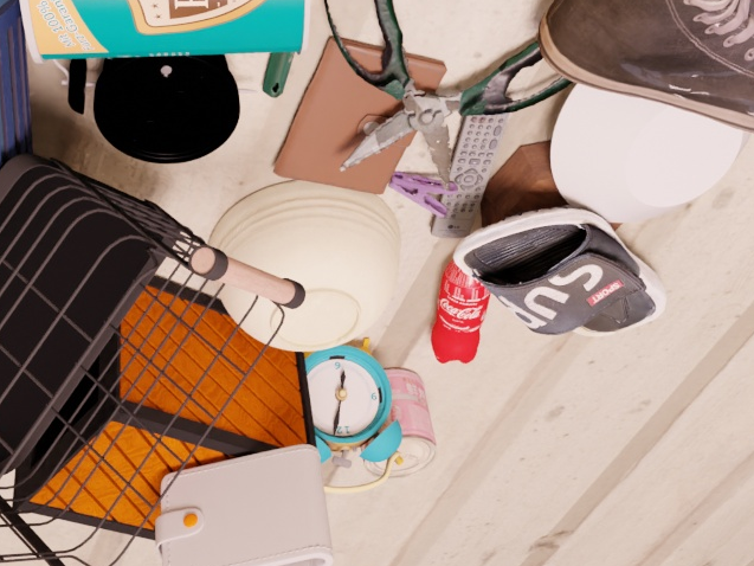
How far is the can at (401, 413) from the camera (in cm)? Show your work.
Edge pixels: (414, 371), (391, 477)
True span across the view ≈ 9.7 cm
Apparent span = √((414 - 391)² + (477 - 371)²) = 108 px
Focal length ≈ 1090 px
Distance from the camera = focal length · true span / apparent span = 1090 · 9.7 / 108 = 97.9 cm
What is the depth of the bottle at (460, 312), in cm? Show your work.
Edge pixels: (462, 270), (442, 363)
True span across the view ≈ 7.8 cm
Apparent span = √((462 - 442)² + (363 - 270)²) = 95 px
Distance from the camera = focal length · true span / apparent span = 1090 · 7.8 / 95 = 89.5 cm
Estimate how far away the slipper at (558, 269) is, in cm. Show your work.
Edge pixels: (458, 266), (651, 268)
True span across the view ≈ 15.2 cm
Apparent span = √((651 - 458)² + (268 - 266)²) = 193 px
Distance from the camera = focal length · true span / apparent span = 1090 · 15.2 / 193 = 85.8 cm
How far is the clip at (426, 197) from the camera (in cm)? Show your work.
Edge pixels: (388, 186), (447, 210)
True span across the view ≈ 4.7 cm
Apparent span = √((447 - 388)² + (210 - 186)²) = 64 px
Distance from the camera = focal length · true span / apparent span = 1090 · 4.7 / 64 = 80.0 cm
